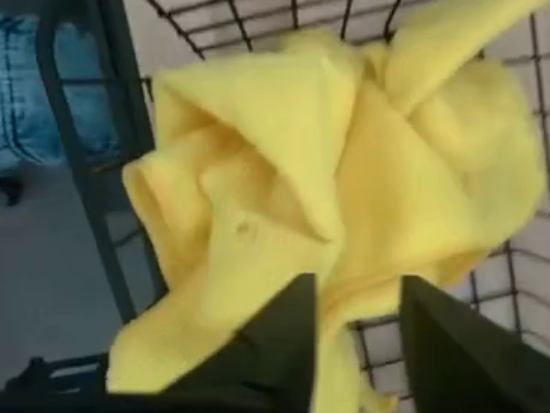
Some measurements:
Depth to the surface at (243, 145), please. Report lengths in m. 0.174
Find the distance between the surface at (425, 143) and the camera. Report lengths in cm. 18.7
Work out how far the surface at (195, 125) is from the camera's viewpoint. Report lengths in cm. 17.6
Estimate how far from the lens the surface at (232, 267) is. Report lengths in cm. 16.4
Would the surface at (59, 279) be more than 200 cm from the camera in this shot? nope
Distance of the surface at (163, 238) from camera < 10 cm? nope
